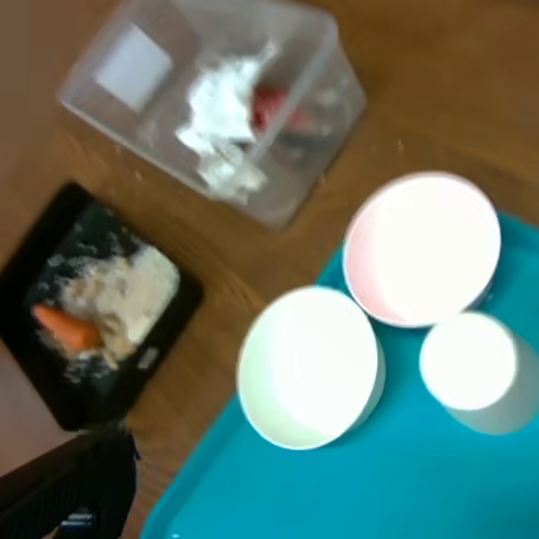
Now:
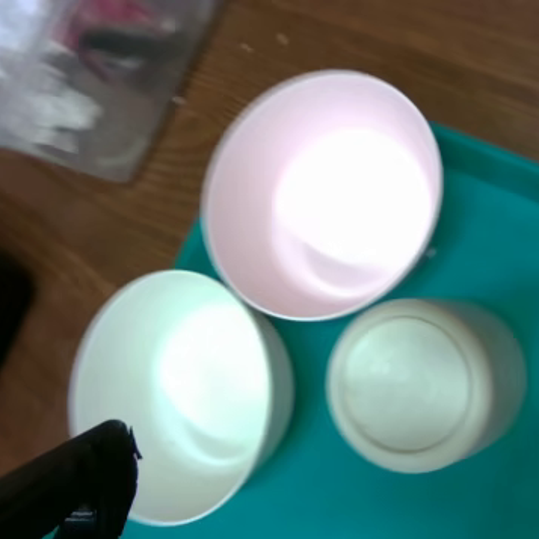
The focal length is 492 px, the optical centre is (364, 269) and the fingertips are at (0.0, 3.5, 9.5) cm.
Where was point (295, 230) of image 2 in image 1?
[399, 270]
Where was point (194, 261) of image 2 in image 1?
[331, 279]
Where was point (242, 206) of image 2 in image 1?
[367, 250]
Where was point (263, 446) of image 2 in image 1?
[366, 403]
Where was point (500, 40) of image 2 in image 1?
out of view
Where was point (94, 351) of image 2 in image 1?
[257, 333]
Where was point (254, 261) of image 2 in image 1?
[373, 284]
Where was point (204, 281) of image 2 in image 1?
[336, 294]
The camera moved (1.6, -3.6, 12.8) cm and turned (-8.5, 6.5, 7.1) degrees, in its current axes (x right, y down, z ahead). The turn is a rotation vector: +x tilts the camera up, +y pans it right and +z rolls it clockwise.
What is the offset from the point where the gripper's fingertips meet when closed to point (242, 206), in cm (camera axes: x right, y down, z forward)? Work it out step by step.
Match in image 1: (367, 250)
Lens distortion: small
Corrected for the turn = (367, 250) rotated by (8.5, -6.5, -7.1) degrees = (304, 179)
Shift in x = 304 − 242 = 62 px
Pixels from centre = 304 − 364 = -60 px
Depth = (focal length × move right − pixels from centre × move ahead) / shift = (492 × 1.6 − (-60) × 12.8) / 62 = (787.2 − (-768)) / 62 = 1555.2 / 62 = 25.1 cm
Right of the camera = (x − centre x) × depth / focal length = (242 − 364) × 25.1 / 492 = -6.2 cm
Down from the camera = (y − centre y) × depth / focal length = (206 − 269) × 25.1 / 492 = -3.2 cm
From the fingertips = (right, down, depth) − fingertips = (-6.2, -3.2, 25.1) − (0.0, 3.5, 9.5) = (-6.2, -6.7, 15.6) cm
Between the fingers? no
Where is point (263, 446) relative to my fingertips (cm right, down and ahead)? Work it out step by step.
Match in image 1: (366, 403)
Lens distortion: small
Corrected for the turn = (366, 403) rotated by (8.5, -6.5, -7.1) degrees = (323, 330)
Shift in y = 330 − 446 = -116 px
Pixels from centre = 330 − 269 = 61 px
Depth = (focal length × move down − pixels from centre × move ahead) / shift = (492 × (-3.6) − 61 × 12.8) / (-116) = (-1771.2 − 780.8) / (-116) = -2552 / (-116) = 22.0 cm
Right of the camera = (x − centre x) × depth / focal length = (263 − 364) × 22.0 / 492 = -4.5 cm
Down from the camera = (y − centre y) × depth / focal length = (446 − 269) × 22.0 / 492 = 7.9 cm
From the fingertips = (right, down, depth) − fingertips = (-4.5, 7.9, 22.0) − (0.0, 3.5, 9.5) = (-4.5, 4.4, 12.5) cm
Between the fingers? no
